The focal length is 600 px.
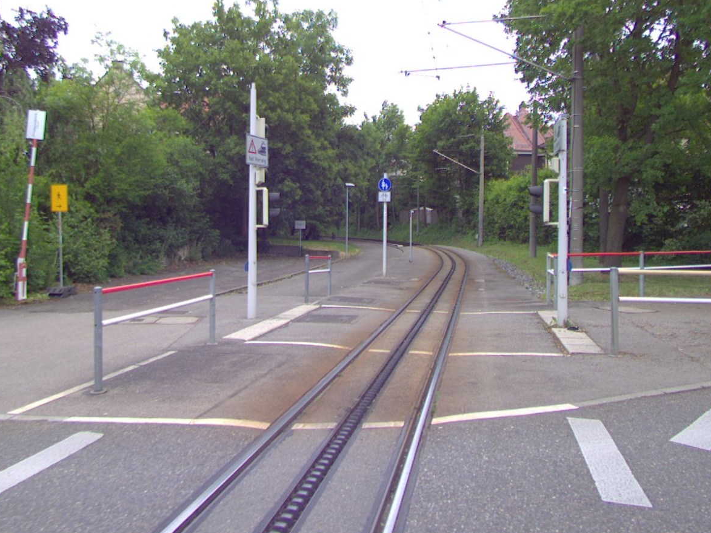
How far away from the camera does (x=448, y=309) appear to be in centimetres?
1172

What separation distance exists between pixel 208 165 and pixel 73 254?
11075mm

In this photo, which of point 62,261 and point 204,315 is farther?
point 62,261

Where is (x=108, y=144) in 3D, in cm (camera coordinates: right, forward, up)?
(-823, 1914, 392)

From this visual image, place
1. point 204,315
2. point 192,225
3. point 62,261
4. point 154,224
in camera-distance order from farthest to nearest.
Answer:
point 192,225 → point 154,224 → point 62,261 → point 204,315

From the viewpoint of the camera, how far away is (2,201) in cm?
1341

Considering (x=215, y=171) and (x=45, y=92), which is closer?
(x=45, y=92)

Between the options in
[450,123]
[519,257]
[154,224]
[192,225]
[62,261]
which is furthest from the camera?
[450,123]

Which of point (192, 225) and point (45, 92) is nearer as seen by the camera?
point (45, 92)

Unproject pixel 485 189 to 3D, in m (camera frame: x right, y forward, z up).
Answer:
(10.35, 49.61, 6.02)

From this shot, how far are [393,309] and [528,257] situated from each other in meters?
17.9

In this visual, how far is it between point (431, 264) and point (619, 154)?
8.73 metres

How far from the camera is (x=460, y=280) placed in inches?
728

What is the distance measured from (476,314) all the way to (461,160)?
4431 cm

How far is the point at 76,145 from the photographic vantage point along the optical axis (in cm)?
1659

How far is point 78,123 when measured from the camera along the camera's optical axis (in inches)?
708

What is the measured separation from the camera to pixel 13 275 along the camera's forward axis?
1292 centimetres

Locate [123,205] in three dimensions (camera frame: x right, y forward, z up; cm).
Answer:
(-802, 1995, 201)

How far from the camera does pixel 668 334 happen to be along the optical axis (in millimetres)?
8587

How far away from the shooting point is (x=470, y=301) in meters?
13.0

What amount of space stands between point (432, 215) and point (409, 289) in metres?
51.6

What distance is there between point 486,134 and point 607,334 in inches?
1700

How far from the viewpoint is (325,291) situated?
15819 mm
